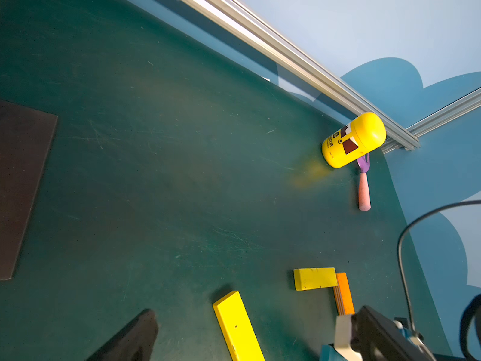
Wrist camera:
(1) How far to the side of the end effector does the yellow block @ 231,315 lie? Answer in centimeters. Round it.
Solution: Maybe 3 cm left.
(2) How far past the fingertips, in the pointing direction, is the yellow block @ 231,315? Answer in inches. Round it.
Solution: It's 3 in.
